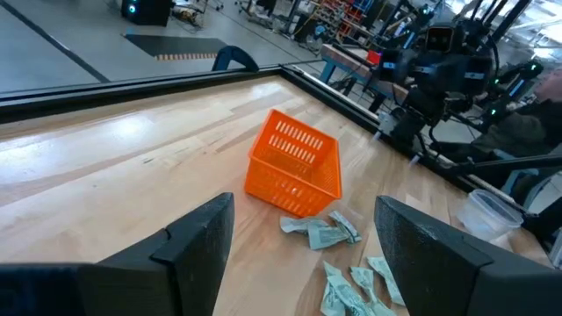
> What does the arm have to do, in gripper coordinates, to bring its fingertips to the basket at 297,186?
right: 0.4 centimetres, down: 7.6 centimetres, forward: 18.4 centimetres
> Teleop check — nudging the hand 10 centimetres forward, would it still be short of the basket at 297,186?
yes
